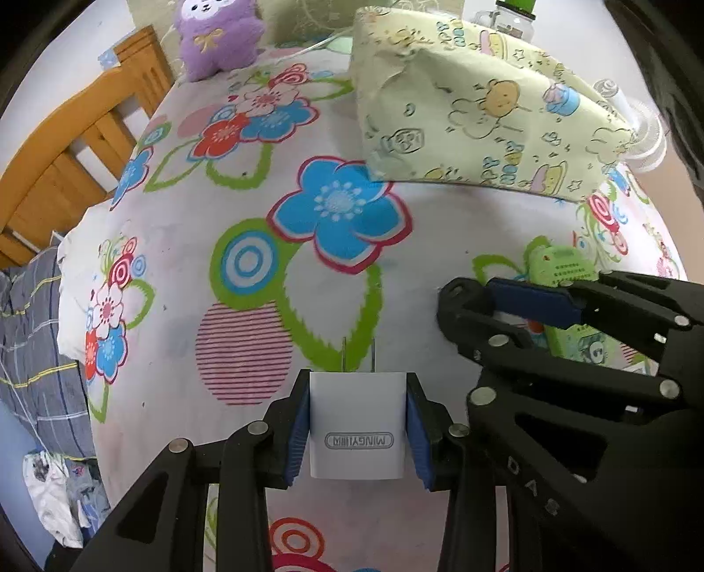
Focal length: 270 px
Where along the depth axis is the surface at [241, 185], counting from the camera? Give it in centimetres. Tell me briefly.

Around 16.7 centimeters.

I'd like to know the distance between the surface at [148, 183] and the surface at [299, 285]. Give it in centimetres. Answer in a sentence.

I get 19.4 centimeters.

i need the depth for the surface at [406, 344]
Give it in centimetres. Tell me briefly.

About 13.4 centimeters from the camera.

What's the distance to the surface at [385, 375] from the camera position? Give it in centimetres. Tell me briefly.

Depth: 10.3 centimeters.

